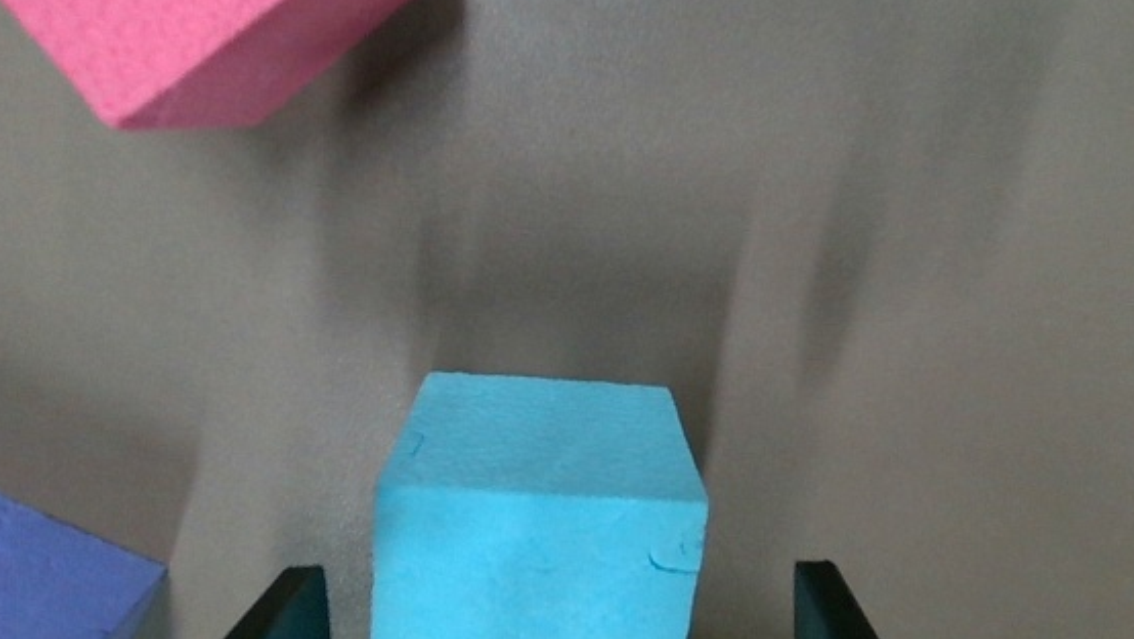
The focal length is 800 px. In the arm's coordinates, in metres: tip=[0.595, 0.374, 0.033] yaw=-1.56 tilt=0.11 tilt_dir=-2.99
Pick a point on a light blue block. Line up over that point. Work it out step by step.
Light blue block: at (539, 519)
Spot straight below the gripper: (562, 574)
Offset right in the picture: about -0.003 m
Offset up in the picture: about 0.024 m
Picture right, in the arm's axes = (cos(yaw), sin(yaw)) = (cos(-1.56), sin(-1.56)) = (0.011, -1.000)
Picture up, in the arm's axes = (-sin(yaw), cos(yaw)) = (1.000, 0.011)
Move = offset right * picture right + offset up * picture up = -0.003 * (0.011, -1.000) + 0.024 * (1.000, 0.011) = (0.024, 0.003) m
New position = tip + move = (0.595, 0.374) + (0.024, 0.003) = (0.619, 0.377) m
Distance to move = sqrt(0.024^2 + 0.003^2) = 0.024 m
Lined up to begin with (within 0.02 m)? 0.024 >= 0.02, so no
